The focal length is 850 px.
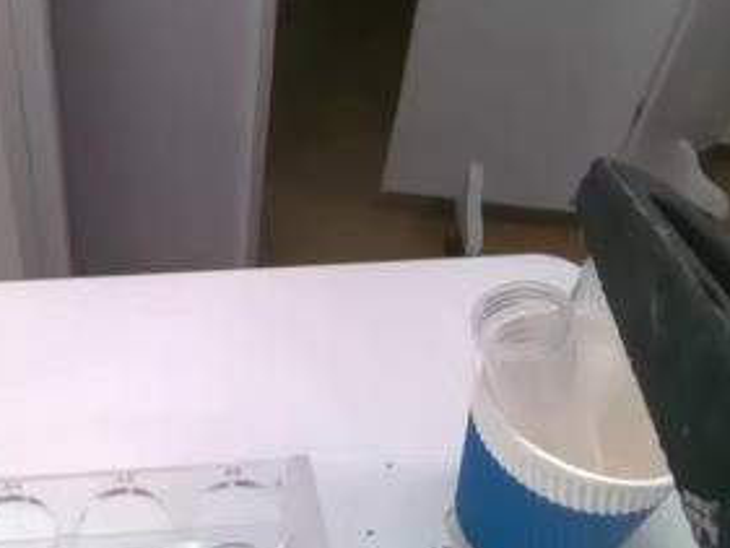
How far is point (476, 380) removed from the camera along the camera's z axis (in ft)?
1.017

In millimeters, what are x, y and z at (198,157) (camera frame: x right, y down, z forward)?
(-225, -158, 1121)

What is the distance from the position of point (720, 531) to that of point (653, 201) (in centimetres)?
4.2

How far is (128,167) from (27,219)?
0.927 ft

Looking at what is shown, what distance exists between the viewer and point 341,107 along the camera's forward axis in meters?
1.936

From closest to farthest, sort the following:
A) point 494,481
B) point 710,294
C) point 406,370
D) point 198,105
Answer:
point 710,294 < point 494,481 < point 406,370 < point 198,105

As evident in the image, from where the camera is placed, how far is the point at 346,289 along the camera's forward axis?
0.456 m

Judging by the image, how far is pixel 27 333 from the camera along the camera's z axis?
0.394 m

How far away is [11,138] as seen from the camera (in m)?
0.855

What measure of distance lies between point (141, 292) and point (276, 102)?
1550 mm

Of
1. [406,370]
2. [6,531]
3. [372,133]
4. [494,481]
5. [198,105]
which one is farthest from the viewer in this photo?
[372,133]

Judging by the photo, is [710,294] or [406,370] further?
[406,370]

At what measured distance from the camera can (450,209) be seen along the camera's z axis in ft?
5.613

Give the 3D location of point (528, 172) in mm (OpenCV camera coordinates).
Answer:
(282, -183, 1584)

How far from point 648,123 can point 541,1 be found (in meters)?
0.300

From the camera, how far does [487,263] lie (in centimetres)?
48.9

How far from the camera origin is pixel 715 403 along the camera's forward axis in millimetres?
101

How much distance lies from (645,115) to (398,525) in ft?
4.204

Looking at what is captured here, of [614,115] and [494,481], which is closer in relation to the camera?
[494,481]

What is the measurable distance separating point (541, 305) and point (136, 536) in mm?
168

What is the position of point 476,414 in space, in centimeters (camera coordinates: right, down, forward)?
(3.7, 4.9, 31.3)

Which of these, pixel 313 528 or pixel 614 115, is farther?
pixel 614 115

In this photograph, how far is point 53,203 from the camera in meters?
0.952
